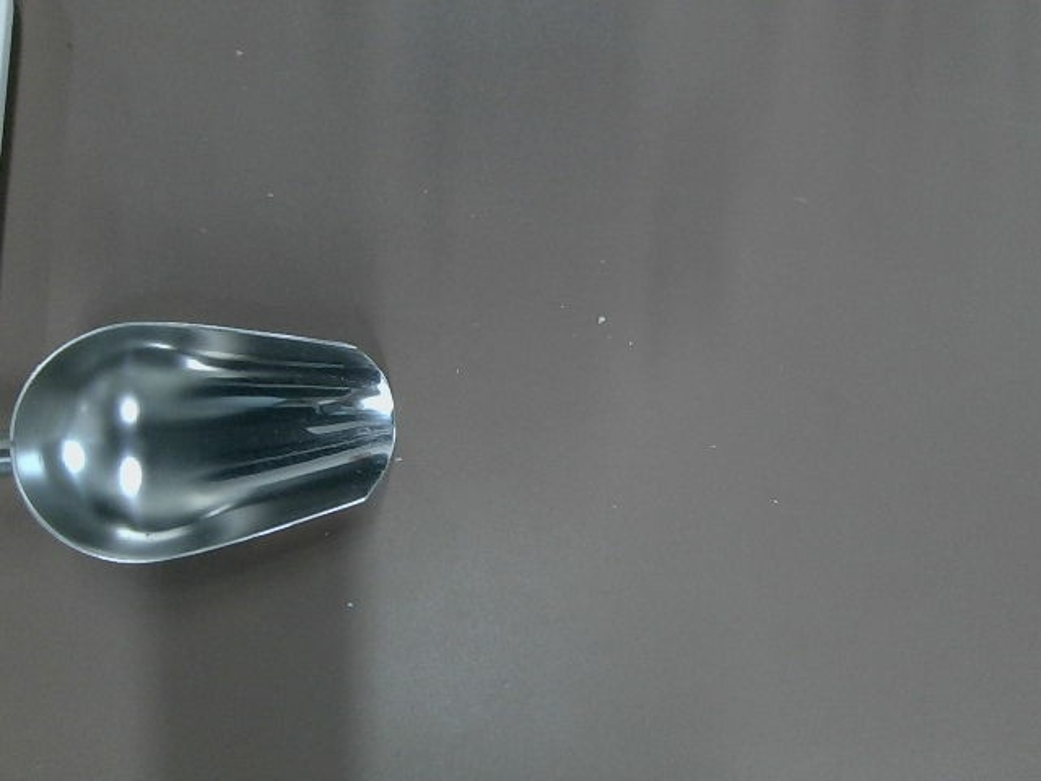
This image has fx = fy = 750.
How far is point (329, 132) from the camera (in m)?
0.340
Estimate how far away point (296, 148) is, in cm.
33.9
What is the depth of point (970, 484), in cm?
36.6
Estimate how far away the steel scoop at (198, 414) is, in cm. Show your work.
Actual size ≈ 9.5 cm
Edge pixels: (198, 324), (198, 554)
Apparent size = 554 − 324 = 230 px
Depth = focal length × actual size ÷ apparent size = 750 × 9.5 ÷ 230 = 31.0 cm
